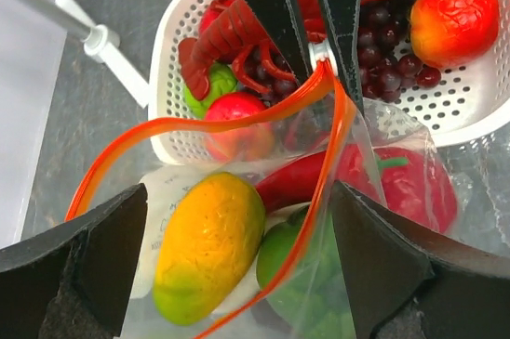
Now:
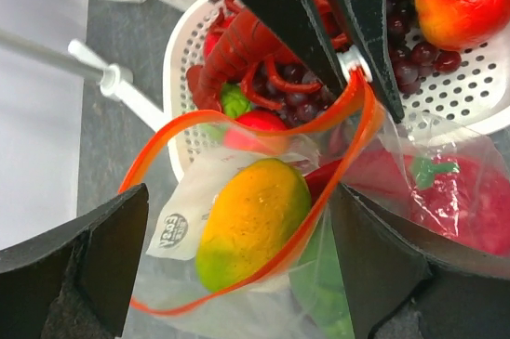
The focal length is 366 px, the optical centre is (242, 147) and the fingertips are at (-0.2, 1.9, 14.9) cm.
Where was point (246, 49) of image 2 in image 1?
[244, 29]
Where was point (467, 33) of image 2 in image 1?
[451, 53]
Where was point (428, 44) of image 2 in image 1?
[414, 57]
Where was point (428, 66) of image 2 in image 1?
[410, 78]
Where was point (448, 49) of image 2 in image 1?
[431, 65]
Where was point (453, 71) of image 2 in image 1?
[432, 87]
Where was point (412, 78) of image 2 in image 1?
[394, 86]
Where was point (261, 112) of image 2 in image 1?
[247, 95]
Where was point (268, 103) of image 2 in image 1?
[256, 85]
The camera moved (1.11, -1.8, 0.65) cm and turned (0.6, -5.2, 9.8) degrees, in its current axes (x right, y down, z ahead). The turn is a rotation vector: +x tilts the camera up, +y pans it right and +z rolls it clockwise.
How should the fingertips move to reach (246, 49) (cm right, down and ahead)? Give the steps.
Same point in image 1: (244, 29)
Lens distortion: small
With the camera's turn undone = (244, 29) rotated by (-0.6, 5.2, -9.8) degrees = (257, 32)
Shift in y = 32 - 49 = -17 px
Pixels from centre = 32 - 147 = -115 px
Depth = (focal length * move down - pixels from centre * move ahead) / shift = (366 * (-1.8) - (-115) * 0.65) / (-17) = (-658.8 - (-74.75)) / (-17) = -584.05 / (-17) = 34.4 cm
Right of the camera = (x - centre x) * depth / focal length = (246 - 242) * 34.4 / 366 = 0.4 cm
Down from the camera = (y - centre y) * depth / focal length = (49 - 147) * 34.4 / 366 = -9.2 cm
Offset = (right, down, depth) - fingertips = (0.4, -9.2, 34.4) - (-0.2, 1.9, 14.9) = (0.6, -11.1, 19.5) cm
Between the fingers? no
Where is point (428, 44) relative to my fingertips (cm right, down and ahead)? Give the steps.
Same point in image 1: (414, 57)
Lens distortion: small
With the camera's turn undone = (414, 57) rotated by (-0.6, 5.2, -9.8) degrees = (437, 25)
Shift in y = 25 - 44 = -19 px
Pixels from centre = 25 - 147 = -122 px
Depth = (focal length * move down - pixels from centre * move ahead) / shift = (366 * (-1.8) - (-122) * 0.65) / (-19) = (-658.8 - (-79.3)) / (-19) = -579.5 / (-19) = 30.5 cm
Right of the camera: about 15.7 cm
Down from the camera: about -8.7 cm
Offset = (right, down, depth) - fingertips = (15.7, -8.7, 30.5) - (-0.2, 1.9, 14.9) = (15.9, -10.6, 15.6) cm
Between the fingers? no
